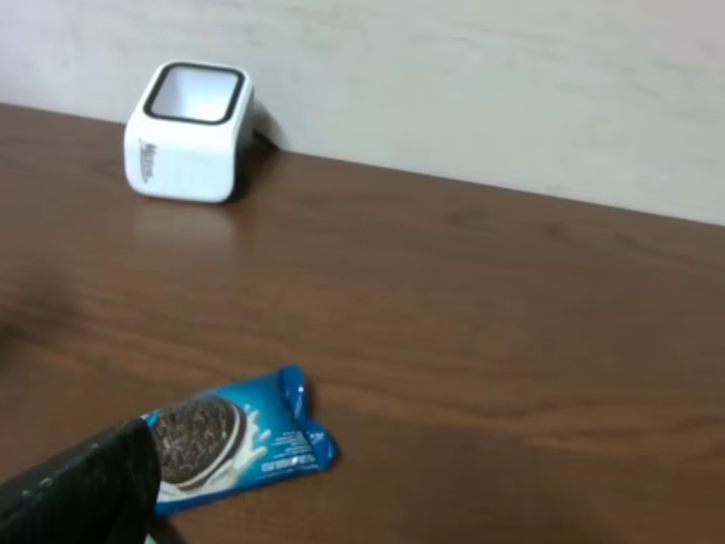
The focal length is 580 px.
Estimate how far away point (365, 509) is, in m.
0.268
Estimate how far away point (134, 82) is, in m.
0.585
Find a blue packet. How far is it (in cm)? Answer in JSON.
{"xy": [240, 440], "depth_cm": 25.6}
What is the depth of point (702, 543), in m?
0.279
